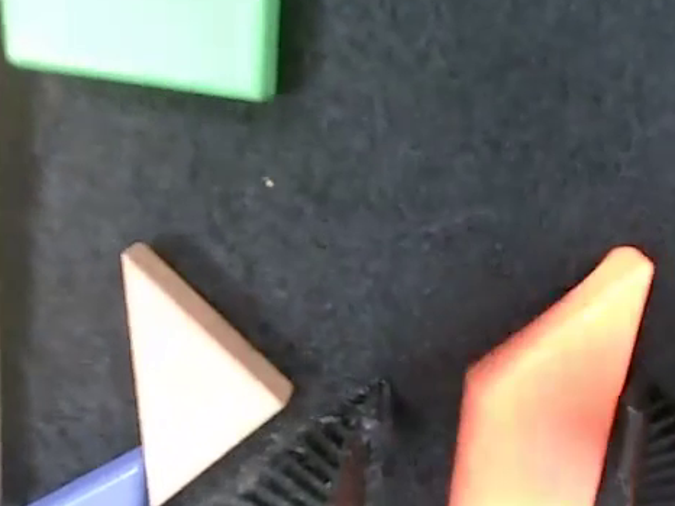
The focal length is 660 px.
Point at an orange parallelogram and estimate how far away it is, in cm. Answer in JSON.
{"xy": [539, 405], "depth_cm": 11.4}
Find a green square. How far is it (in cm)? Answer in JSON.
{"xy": [194, 35], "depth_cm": 9.1}
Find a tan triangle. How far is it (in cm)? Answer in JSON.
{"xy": [207, 387], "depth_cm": 11.2}
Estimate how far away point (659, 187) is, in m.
0.108
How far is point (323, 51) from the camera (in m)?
0.101
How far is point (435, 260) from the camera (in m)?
0.113
